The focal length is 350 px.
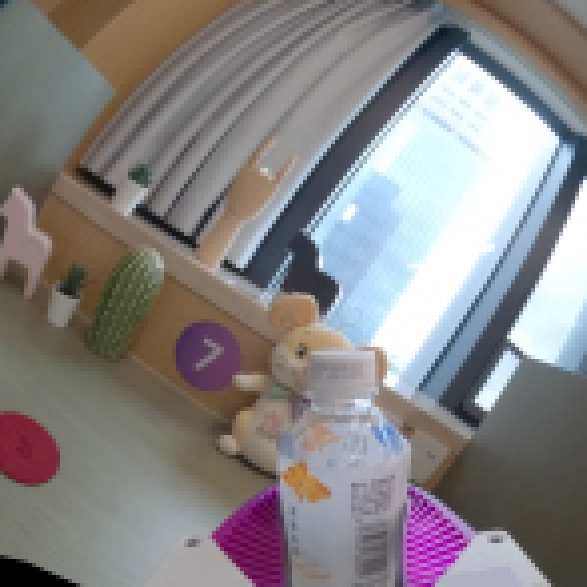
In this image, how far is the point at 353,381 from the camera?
0.112 meters

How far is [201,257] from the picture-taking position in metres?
0.662

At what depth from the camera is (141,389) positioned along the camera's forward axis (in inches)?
19.66

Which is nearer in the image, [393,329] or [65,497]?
[65,497]

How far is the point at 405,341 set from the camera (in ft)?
4.078

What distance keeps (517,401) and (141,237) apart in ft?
2.358

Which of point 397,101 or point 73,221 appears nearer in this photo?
point 73,221

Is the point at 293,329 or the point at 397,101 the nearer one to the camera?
the point at 293,329

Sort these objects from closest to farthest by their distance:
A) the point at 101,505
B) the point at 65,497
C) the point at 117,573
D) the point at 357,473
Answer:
the point at 357,473 < the point at 117,573 < the point at 65,497 < the point at 101,505

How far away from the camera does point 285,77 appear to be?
2.843 ft

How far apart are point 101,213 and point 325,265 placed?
786 millimetres

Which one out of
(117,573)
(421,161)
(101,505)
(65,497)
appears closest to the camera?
(117,573)

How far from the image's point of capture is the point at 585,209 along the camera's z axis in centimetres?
113.9

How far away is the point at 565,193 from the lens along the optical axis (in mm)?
1070

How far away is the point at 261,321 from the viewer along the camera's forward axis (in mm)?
564

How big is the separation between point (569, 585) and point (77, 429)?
600 mm

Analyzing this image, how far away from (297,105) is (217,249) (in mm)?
526

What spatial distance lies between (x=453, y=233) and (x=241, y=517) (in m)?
1.313

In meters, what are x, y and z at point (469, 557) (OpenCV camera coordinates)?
(0.049, 0.074, 0.069)

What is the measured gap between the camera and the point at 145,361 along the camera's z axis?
0.575 m

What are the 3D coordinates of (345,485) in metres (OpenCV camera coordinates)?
(0.015, 0.059, 0.095)

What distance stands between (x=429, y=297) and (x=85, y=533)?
125.7cm

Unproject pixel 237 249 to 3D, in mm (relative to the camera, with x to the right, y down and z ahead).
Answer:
(-148, -118, 913)
